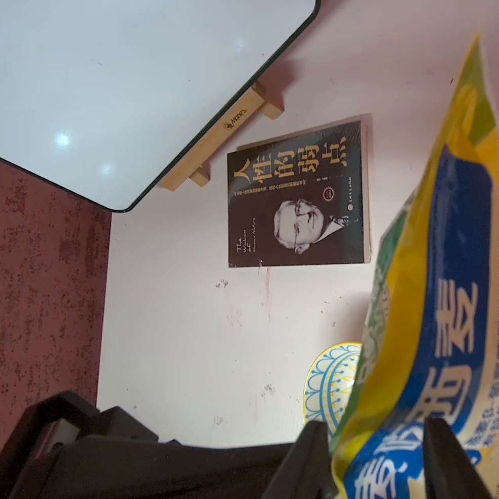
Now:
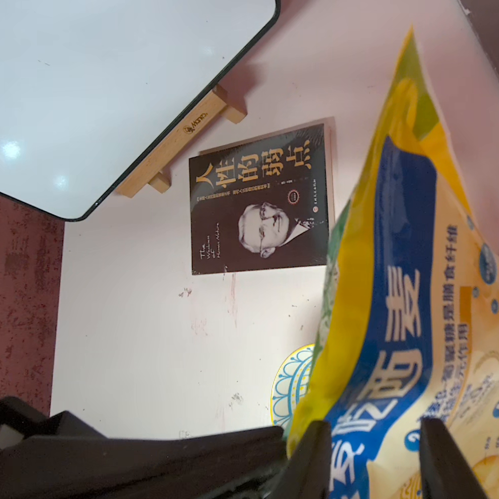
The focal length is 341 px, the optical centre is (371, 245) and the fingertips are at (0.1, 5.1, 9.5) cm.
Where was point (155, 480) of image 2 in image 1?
[204, 490]
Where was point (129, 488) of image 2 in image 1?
[179, 496]
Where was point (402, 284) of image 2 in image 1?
[455, 298]
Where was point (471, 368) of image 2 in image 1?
out of view
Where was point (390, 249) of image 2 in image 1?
[442, 261]
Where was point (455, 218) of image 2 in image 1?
out of view
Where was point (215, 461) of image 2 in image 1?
[260, 474]
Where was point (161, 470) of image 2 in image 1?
[209, 480]
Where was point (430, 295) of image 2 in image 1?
[487, 310]
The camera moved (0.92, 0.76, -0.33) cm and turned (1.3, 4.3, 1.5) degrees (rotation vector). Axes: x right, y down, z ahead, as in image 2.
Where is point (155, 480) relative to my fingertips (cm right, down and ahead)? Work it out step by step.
Match in image 1: (204, 490)
Lens distortion: small
Without the rotation = (204, 490) rotated by (-1.3, -4.3, -1.5) degrees = (175, 517)
Shift in y = 517 - 480 = 37 px
Pixels from centre = 517 - 245 = 272 px
Depth = (focal length × move down - pixels from centre × move ahead) / shift = (341 × 0.76 - 272 × (-0.33)) / 37 = (259.16 - (-89.76)) / 37 = 348.92 / 37 = 9.4 cm
Right of the camera ≈ -6.0 cm
Down from the camera ≈ 6.1 cm
From the fingertips = (right, down, depth) - fingertips = (-6.0, 6.1, 9.4) - (0.1, 5.1, 9.5) = (-6.1, 1.0, -0.1) cm
Is that point where the fingertips would close? no
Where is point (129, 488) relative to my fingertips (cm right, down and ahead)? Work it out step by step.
Match in image 1: (179, 496)
Lens distortion: small
Without the rotation = (179, 496) rotated by (-1.3, -4.3, -1.5) degrees = (147, 526)
Shift in y = 526 - 488 = 38 px
Pixels from centre = 526 - 245 = 281 px
Depth = (focal length × move down - pixels from centre × move ahead) / shift = (341 × 0.76 - 281 × (-0.33)) / 38 = (259.16 - (-92.73)) / 38 = 351.89 / 38 = 9.3 cm
Right of the camera ≈ -6.6 cm
Down from the camera ≈ 6.2 cm
From the fingertips = (right, down, depth) - fingertips = (-6.6, 6.2, 9.3) - (0.1, 5.1, 9.5) = (-6.7, 1.1, -0.2) cm
Is that point where the fingertips would close? no
